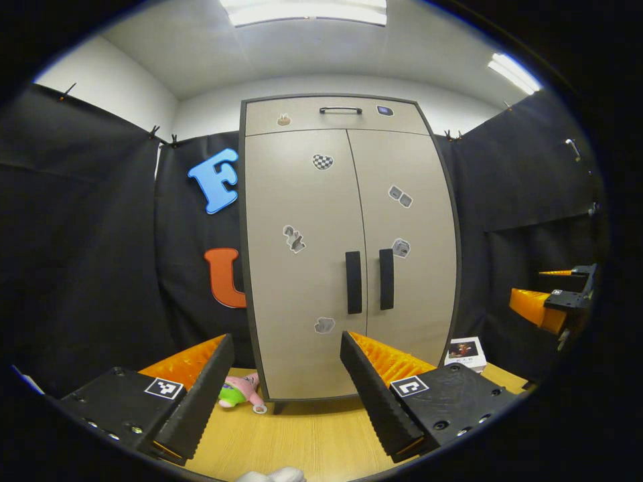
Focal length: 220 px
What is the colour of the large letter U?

The large letter U is orange-red.

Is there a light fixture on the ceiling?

Yes, there is.

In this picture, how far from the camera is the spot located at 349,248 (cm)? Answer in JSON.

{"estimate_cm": 48.5}

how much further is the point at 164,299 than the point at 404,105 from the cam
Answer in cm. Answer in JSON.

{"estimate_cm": 29.4}

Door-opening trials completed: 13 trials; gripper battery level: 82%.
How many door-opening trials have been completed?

A total of 13 door-opening trials have been completed.

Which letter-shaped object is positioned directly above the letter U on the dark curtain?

The letter F.

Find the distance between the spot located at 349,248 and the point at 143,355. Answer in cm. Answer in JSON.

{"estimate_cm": 100.7}

